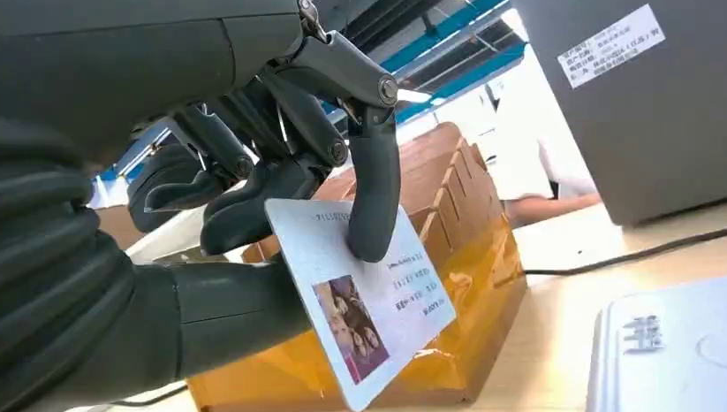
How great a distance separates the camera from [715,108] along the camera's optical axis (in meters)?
0.269

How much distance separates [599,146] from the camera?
31.2 centimetres

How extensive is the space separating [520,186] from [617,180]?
53.1 centimetres

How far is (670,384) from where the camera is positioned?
79 millimetres

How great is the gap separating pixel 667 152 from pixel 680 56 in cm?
7.0

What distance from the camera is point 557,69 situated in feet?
1.009

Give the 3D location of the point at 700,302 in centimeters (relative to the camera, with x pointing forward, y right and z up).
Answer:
(10.4, 9.6, -2.8)

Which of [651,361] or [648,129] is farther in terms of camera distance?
[648,129]

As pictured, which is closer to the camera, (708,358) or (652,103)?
(708,358)

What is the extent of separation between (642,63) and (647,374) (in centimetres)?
28.3

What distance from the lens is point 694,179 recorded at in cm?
28.8

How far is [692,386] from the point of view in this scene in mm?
76

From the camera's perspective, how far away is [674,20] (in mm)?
265

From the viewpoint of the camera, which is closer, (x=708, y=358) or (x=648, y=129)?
(x=708, y=358)

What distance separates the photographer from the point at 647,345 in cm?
9.6

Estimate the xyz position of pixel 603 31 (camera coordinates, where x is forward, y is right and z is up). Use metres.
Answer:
(0.285, 0.183, 0.133)

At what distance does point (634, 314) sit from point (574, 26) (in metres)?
0.262

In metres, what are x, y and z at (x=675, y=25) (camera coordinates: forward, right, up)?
(0.266, 0.222, 0.129)

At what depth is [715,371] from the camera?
0.078 m

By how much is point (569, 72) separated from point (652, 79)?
0.057 m

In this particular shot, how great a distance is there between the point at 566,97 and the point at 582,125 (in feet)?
0.087
